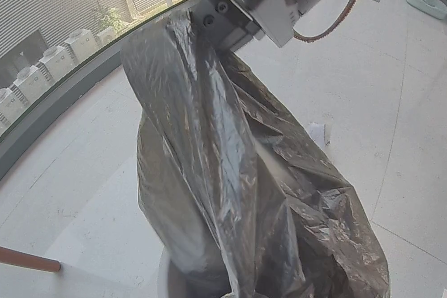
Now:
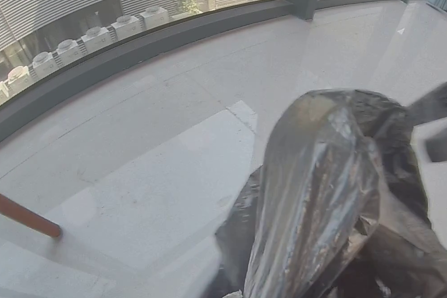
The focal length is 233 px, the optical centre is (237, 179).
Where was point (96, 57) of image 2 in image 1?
[40, 104]
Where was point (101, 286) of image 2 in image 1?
[109, 296]
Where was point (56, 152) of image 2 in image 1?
[33, 200]
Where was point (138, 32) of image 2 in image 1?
[73, 66]
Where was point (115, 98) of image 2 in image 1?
[69, 137]
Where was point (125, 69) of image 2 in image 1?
[68, 107]
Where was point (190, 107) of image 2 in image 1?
[136, 124]
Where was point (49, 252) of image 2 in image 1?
[57, 286]
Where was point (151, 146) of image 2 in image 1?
[112, 169]
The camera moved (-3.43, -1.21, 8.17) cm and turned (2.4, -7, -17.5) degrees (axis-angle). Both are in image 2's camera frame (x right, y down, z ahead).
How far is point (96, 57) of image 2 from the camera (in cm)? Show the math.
Match in image 1: (40, 104)
Lens distortion: too large to triangulate
Depth ≈ 57.8 cm
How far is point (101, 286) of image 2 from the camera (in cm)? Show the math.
Match in image 1: (109, 296)
Lens distortion: too large to triangulate
Depth ≈ 34.8 cm
